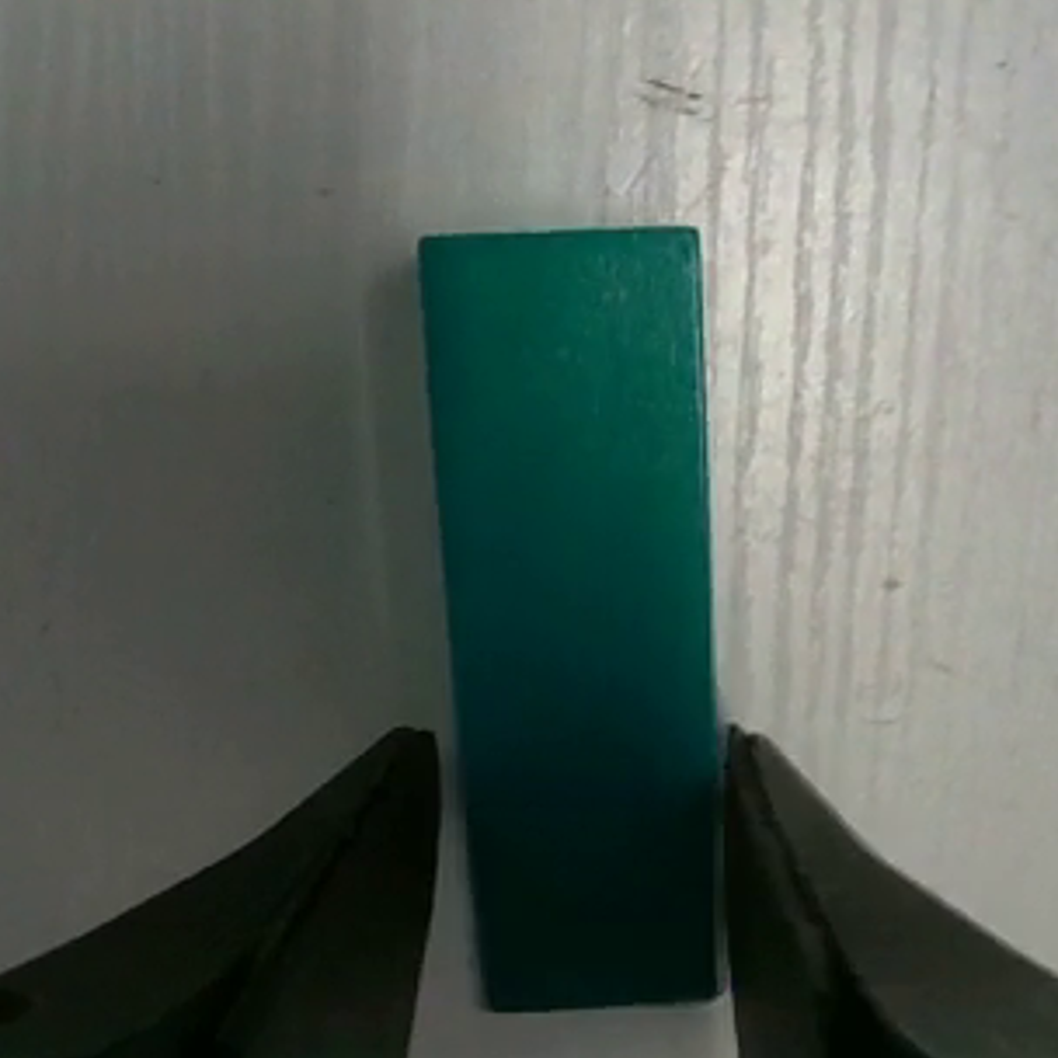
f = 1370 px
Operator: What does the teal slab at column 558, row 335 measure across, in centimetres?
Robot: My estimate is 2.5 cm.
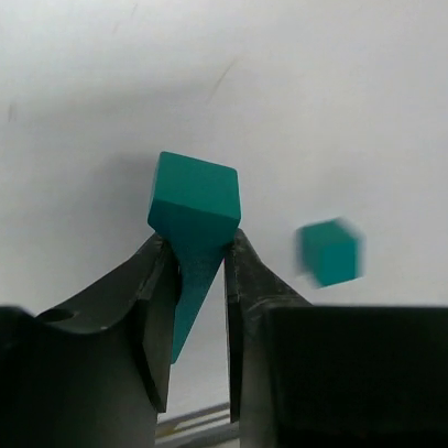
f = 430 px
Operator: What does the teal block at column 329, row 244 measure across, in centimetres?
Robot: My estimate is 3.4 cm.
